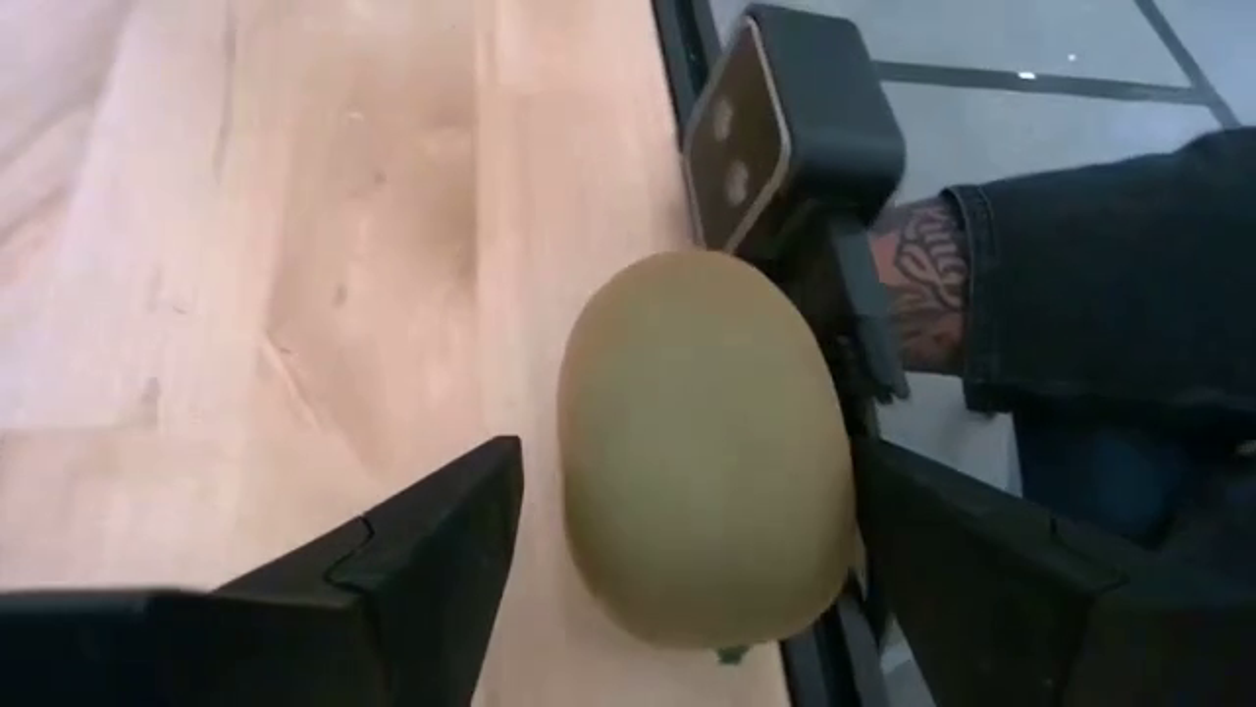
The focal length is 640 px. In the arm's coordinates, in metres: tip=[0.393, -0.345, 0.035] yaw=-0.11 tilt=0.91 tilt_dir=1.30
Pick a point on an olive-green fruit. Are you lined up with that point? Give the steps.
Olive-green fruit: at (709, 472)
Where the gripper would land if lowered straight down: (692, 470)
Error right in the image ≈ -0.001 m
Error up in the image ≈ -0.005 m
Image right, in the arm's axes = (cos(yaw), sin(yaw)) = (cos(-0.11), sin(-0.11)) = (0.994, -0.110)
Image up, in the arm's axes = (-sin(yaw), cos(yaw)) = (0.110, 0.994)
Move = error right × image right + error up × image up = -0.001 × (0.994, -0.110) + (-0.005) × (0.110, 0.994) = (-0.002, -0.005) m
New position = tip + move = (0.393, -0.345) + (-0.002, -0.005) = (0.391, -0.350) m
Length of the move = √((-0.002)² + (-0.005)²) = 0.005 m
Lined up (within 0.02 m)? 0.005 < 0.02, so yes
